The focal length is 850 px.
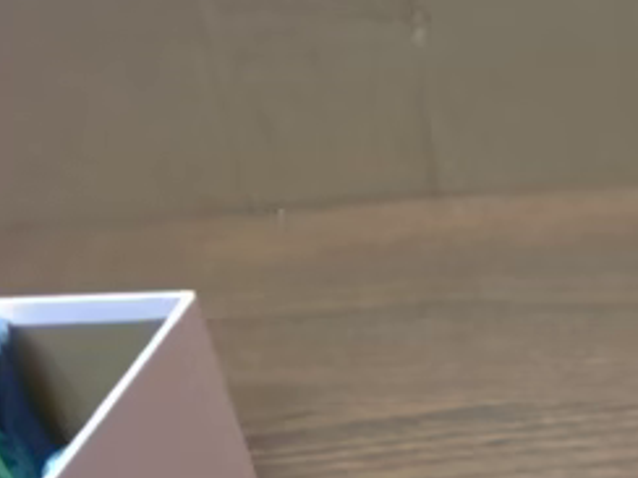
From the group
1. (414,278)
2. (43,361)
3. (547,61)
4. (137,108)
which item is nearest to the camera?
(43,361)

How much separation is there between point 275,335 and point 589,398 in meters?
0.191

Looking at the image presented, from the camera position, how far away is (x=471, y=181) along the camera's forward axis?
622 mm

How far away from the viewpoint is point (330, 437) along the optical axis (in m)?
0.407

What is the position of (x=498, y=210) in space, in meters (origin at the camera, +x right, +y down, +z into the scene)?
(0.128, -0.021, 0.595)

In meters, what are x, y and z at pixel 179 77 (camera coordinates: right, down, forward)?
(-0.095, -0.115, 0.648)

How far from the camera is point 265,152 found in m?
0.658

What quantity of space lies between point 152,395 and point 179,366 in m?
0.021

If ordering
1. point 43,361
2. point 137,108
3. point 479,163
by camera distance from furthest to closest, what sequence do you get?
point 137,108 → point 479,163 → point 43,361

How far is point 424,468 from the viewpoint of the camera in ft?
1.221

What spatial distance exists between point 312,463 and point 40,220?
0.425 meters

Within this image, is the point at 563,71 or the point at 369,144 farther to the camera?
the point at 369,144

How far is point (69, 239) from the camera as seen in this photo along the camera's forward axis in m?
0.697

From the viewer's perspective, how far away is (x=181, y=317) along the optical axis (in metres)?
0.328

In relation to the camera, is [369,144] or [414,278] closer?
[414,278]

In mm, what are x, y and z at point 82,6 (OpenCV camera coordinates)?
(-157, -159, 642)

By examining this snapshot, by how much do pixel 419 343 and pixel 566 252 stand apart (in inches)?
4.91

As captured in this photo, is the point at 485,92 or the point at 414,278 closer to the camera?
the point at 414,278

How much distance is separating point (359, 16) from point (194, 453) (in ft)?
1.163

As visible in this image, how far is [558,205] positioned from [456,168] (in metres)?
0.083

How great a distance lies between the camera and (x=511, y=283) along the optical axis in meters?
0.500

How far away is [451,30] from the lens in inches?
22.64

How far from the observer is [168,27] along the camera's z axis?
63.2 cm
